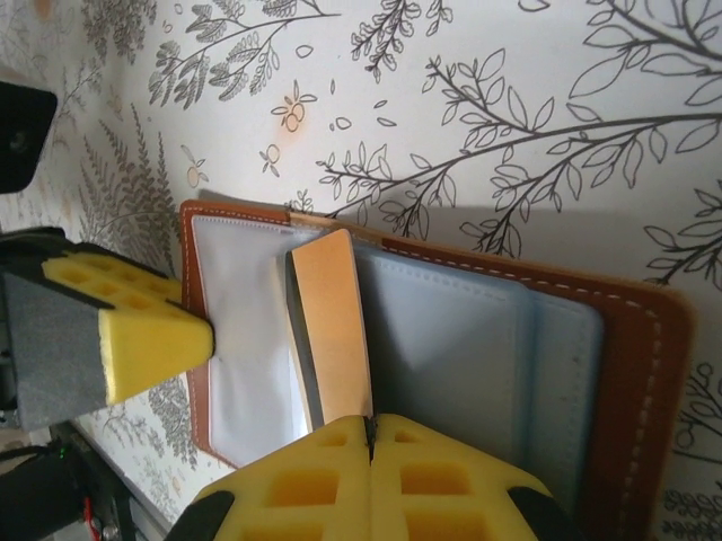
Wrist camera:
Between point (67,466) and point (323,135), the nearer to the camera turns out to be point (323,135).
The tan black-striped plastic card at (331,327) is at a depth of 10.7 cm.
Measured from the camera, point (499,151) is 8.5 cm away.
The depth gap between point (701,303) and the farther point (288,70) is 5.4 cm.
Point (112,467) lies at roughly 34.1 cm from the camera.
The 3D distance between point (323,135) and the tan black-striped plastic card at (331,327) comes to 5.1 cm.
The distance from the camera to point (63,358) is 14.6 cm.
